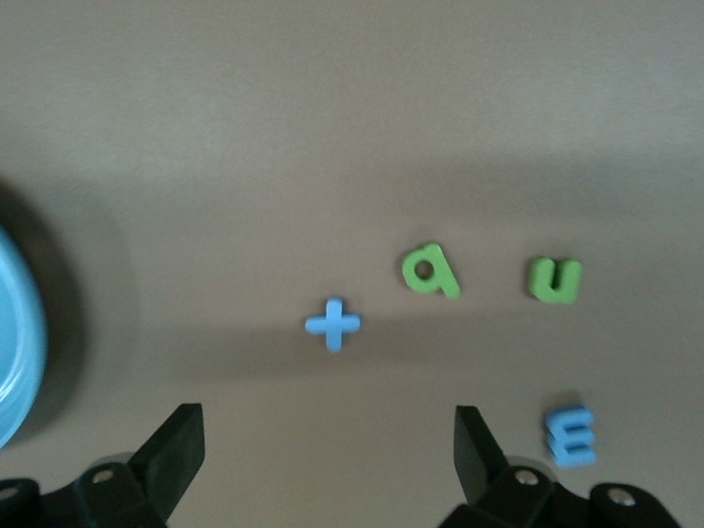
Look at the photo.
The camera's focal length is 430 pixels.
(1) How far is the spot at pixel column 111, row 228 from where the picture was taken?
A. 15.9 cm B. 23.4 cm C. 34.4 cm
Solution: B
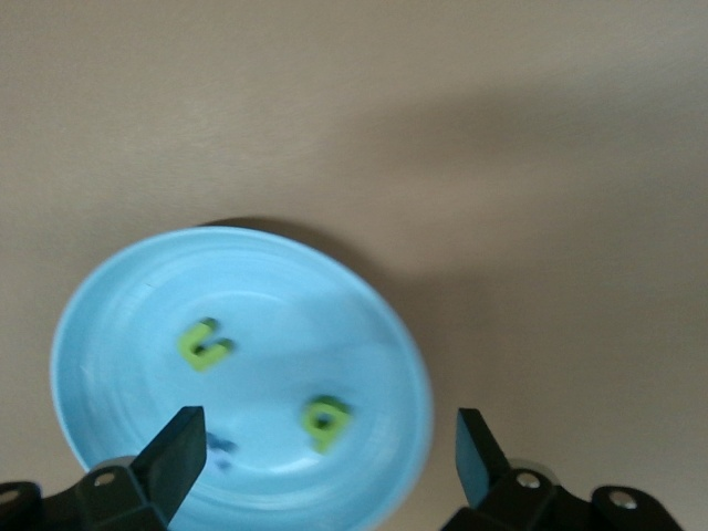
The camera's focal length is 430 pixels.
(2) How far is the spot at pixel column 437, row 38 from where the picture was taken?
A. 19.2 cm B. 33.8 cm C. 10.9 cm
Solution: A
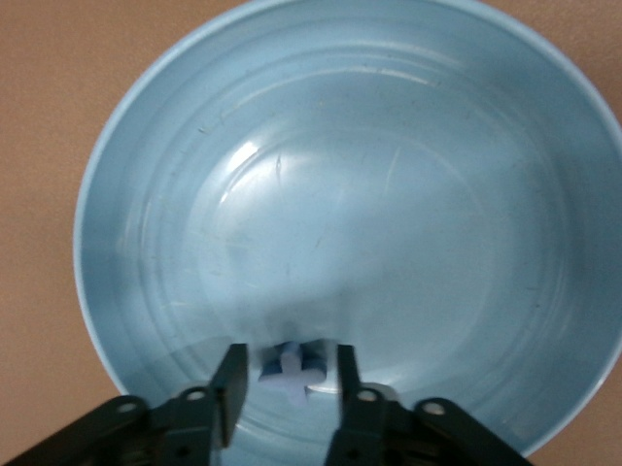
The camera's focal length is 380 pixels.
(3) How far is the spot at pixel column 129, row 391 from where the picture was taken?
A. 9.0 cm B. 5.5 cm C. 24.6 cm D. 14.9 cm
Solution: D
